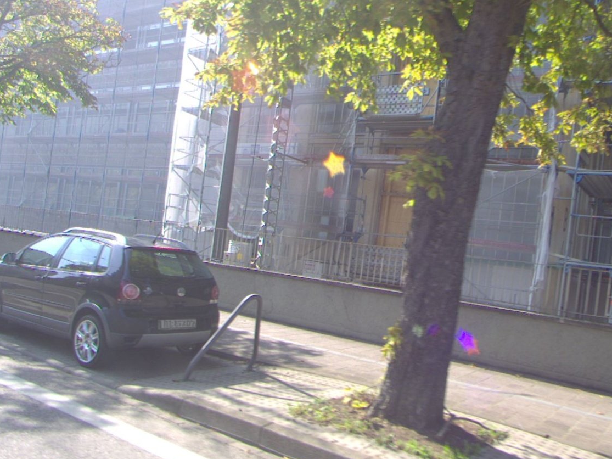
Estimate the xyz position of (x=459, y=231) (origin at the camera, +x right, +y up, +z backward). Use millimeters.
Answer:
(1324, -15, -4545)

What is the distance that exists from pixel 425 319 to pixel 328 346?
4630mm

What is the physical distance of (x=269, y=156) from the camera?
17.8m

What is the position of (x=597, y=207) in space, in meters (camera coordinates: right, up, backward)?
(8.10, 0.62, -14.21)

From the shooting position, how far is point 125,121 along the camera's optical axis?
2808 cm

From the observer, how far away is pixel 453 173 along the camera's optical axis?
4.59 m

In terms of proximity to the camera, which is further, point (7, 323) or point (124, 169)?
point (124, 169)

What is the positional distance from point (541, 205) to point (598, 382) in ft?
19.3

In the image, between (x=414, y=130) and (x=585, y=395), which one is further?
(x=585, y=395)

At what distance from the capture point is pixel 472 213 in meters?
4.61

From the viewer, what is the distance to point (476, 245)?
13.2 meters

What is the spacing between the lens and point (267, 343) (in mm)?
8653

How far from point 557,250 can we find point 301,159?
8.00 metres

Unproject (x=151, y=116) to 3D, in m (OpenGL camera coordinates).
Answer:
(-7.07, 5.01, -26.82)

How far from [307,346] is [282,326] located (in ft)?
6.40

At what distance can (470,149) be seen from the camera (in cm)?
455

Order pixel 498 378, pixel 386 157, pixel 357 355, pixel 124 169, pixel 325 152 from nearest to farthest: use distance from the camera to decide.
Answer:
pixel 498 378
pixel 357 355
pixel 386 157
pixel 325 152
pixel 124 169

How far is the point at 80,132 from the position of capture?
30427 millimetres

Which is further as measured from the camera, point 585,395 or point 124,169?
point 124,169

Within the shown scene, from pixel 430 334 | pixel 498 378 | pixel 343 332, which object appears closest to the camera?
pixel 430 334

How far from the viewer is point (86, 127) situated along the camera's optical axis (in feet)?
99.0

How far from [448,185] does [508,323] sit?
4.36 m

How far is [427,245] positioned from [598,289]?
43.1 ft
